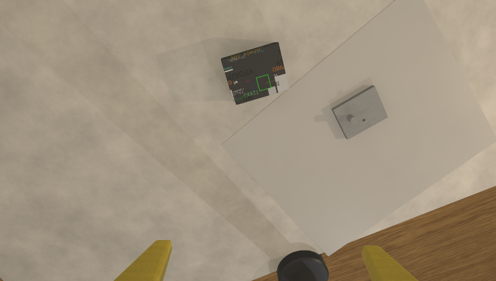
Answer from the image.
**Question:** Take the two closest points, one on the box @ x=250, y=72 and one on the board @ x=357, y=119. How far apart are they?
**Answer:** 78 mm

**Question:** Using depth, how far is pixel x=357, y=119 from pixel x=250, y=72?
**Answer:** 166 mm

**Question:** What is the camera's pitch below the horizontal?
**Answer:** 70 deg

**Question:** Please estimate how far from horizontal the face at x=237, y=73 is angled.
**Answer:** 0 deg

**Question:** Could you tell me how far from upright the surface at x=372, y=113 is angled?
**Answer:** 90 deg

